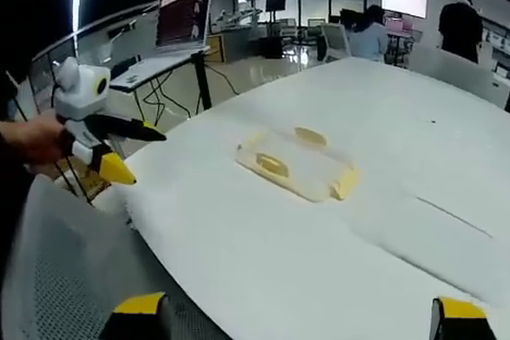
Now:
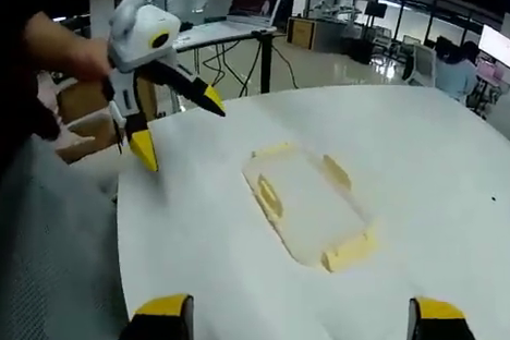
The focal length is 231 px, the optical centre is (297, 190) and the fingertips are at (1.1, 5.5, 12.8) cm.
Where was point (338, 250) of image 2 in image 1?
[339, 182]
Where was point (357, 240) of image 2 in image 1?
[348, 173]
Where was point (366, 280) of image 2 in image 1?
[369, 197]
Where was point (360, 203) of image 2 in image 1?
[337, 150]
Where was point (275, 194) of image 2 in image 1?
[277, 161]
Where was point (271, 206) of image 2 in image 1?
[277, 172]
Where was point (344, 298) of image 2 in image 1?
[361, 212]
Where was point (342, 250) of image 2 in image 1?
[342, 182]
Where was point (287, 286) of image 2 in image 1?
[316, 219]
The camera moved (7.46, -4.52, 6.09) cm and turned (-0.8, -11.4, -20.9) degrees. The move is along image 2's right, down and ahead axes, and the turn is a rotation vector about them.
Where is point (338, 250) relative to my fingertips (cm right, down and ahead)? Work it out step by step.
Match in image 1: (339, 182)
Lens distortion: small
Corrected for the turn = (339, 182) rotated by (0.8, 11.4, 20.9) degrees = (389, 203)
Disparity in x = 389 - 338 = 51 px
Pixels from centre = 389 - 297 = 92 px
Depth = (focal length * move right - pixels from centre * move ahead) / disparity = (231 * 7.46 - 92 * 6.09) / 51 = (1723.26 - 560.28) / 51 = 1162.98 / 51 = 22.8 cm
Right of the camera: about 4.2 cm
Down from the camera: about 6.1 cm
Offset = (right, down, depth) - fingertips = (4.2, 6.1, 22.8) - (1.1, 5.5, 12.8) = (3.1, 0.6, 10.0) cm
Between the fingers? no
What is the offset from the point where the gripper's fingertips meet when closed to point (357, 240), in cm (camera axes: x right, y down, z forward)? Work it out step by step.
Match in image 1: (348, 173)
Lens distortion: small
Corrected for the turn = (348, 173) rotated by (0.8, 11.4, 20.9) degrees = (402, 198)
Disparity in x = 402 - 357 = 45 px
Pixels from centre = 402 - 297 = 105 px
Depth = (focal length * move right - pixels from centre * move ahead) / disparity = (231 * 7.46 - 105 * 6.09) / 45 = (1723.26 - 639.45) / 45 = 1083.81 / 45 = 24.1 cm
Right of the camera: about 6.5 cm
Down from the camera: about 5.4 cm
Offset = (right, down, depth) - fingertips = (6.5, 5.4, 24.1) - (1.1, 5.5, 12.8) = (5.4, -0.1, 11.3) cm
Between the fingers? no
